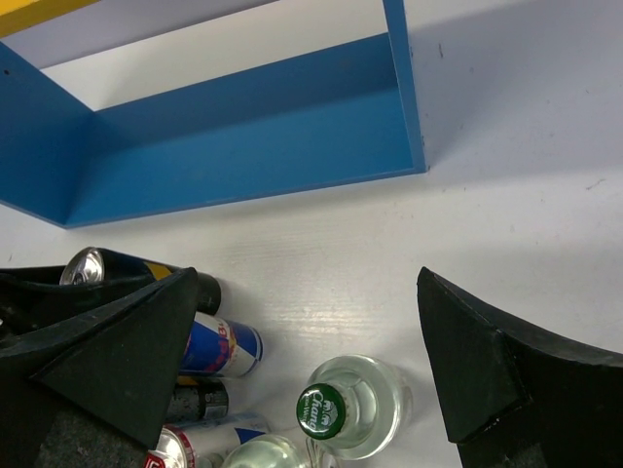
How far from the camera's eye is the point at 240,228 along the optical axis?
45.3cm

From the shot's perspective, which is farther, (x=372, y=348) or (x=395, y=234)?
(x=395, y=234)

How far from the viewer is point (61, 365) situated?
0.07 m

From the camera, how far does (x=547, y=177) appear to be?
364 millimetres

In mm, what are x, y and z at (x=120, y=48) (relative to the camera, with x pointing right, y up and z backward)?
(-349, 321, -663)

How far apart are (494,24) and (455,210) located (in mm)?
238

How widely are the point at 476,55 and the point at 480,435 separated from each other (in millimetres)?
450

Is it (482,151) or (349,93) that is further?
(349,93)

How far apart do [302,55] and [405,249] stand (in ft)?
1.00

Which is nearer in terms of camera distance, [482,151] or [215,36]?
[482,151]

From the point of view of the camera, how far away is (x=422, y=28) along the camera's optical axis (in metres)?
0.47

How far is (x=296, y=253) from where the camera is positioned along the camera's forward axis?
419 mm

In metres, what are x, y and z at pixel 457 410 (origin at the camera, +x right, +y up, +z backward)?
(0.038, -0.049, -0.104)

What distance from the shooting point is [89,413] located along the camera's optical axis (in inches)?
3.21

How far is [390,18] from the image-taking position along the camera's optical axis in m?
0.23

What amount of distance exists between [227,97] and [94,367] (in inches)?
19.61

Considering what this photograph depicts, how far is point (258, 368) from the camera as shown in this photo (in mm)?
388

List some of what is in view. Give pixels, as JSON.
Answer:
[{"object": "clear bottle", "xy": [349, 406]}]
